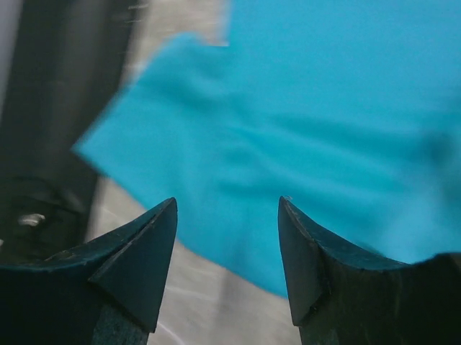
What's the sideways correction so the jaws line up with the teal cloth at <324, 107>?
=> right by 7.7 cm
